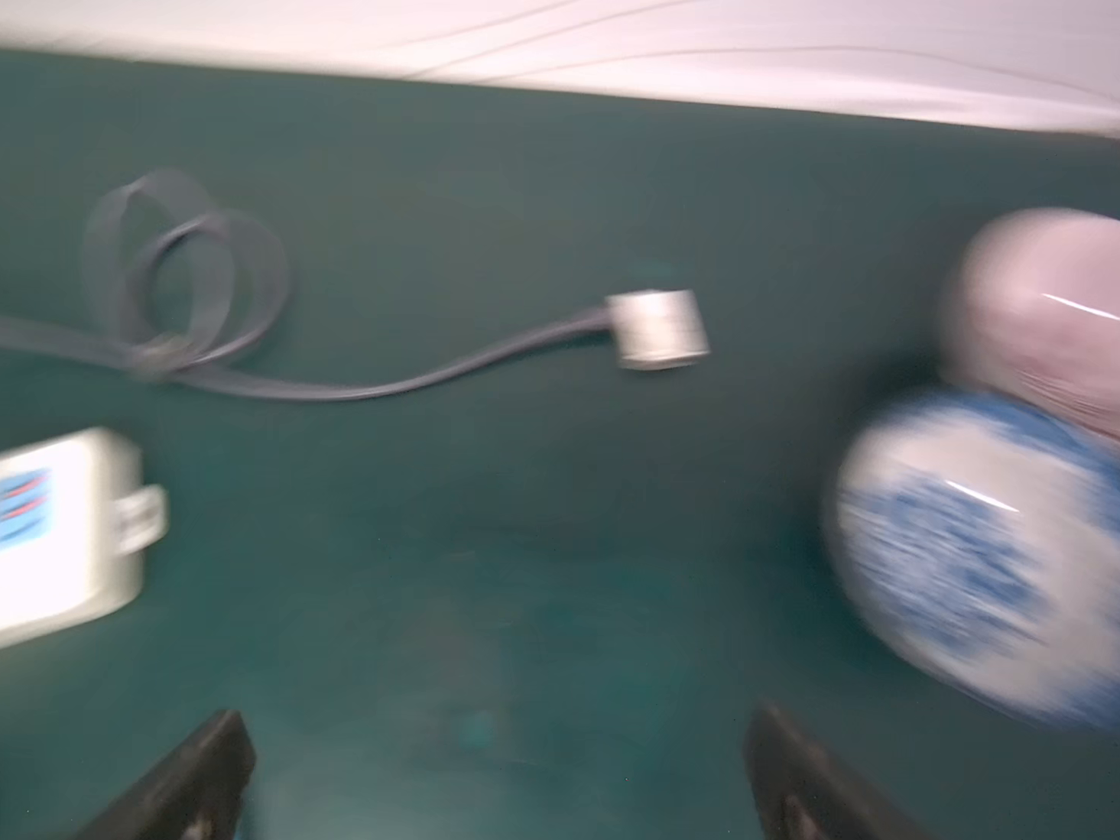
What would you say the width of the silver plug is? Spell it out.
five centimetres
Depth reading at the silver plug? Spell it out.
thirty centimetres
